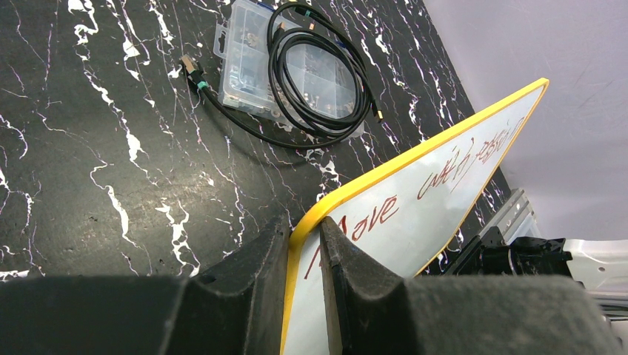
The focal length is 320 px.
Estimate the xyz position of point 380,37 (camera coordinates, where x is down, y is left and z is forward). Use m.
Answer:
(-0.274, -0.138, 0.609)

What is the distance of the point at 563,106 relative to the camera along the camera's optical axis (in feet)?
2.16

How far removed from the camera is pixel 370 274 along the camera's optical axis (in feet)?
0.26

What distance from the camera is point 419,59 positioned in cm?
67.0

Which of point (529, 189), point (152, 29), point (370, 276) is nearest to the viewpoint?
point (370, 276)

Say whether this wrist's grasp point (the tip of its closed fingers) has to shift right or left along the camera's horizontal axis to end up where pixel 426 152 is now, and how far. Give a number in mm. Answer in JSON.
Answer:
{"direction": "right", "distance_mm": 72}

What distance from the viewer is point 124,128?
1.037ft

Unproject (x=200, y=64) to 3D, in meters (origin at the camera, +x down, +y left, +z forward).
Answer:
(-0.138, 0.129, 0.380)

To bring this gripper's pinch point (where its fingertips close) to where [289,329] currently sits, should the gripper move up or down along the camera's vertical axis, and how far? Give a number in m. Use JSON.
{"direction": "down", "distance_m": 0.073}

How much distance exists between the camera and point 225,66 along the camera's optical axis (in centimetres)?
35.6

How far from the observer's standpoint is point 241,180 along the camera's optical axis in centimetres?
37.4

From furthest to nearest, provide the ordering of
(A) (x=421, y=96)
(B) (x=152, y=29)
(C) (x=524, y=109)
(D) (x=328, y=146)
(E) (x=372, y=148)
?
(A) (x=421, y=96)
(E) (x=372, y=148)
(D) (x=328, y=146)
(B) (x=152, y=29)
(C) (x=524, y=109)

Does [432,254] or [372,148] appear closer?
[432,254]

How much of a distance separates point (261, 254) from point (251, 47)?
338 millimetres

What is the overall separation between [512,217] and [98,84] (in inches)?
31.60

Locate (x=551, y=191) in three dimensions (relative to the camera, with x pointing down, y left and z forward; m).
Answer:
(0.026, -0.562, 0.732)

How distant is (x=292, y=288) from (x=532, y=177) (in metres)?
0.80

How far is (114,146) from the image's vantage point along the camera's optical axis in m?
0.31

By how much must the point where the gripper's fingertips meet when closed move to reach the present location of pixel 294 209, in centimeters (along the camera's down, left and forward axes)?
(1.9, 1.5, 25.5)

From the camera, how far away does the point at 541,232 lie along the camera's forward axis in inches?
30.63

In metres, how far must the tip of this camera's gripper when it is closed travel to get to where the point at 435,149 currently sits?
0.10

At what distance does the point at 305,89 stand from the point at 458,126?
236 millimetres

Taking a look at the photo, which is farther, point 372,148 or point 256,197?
point 372,148

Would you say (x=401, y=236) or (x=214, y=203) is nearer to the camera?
(x=401, y=236)

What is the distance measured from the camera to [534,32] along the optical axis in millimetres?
650

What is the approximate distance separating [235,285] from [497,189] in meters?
0.79

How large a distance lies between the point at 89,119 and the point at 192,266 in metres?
0.17
